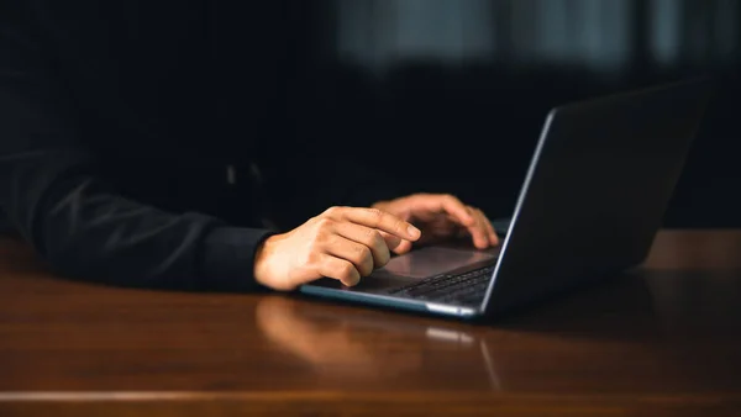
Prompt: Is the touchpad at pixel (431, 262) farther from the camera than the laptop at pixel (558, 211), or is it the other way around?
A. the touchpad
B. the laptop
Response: A

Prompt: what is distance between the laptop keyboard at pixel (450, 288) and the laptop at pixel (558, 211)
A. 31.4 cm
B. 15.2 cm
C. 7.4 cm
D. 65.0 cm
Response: B

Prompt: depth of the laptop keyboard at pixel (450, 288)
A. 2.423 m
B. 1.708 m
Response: B

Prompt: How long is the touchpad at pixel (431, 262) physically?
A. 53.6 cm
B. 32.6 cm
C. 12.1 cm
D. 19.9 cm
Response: C

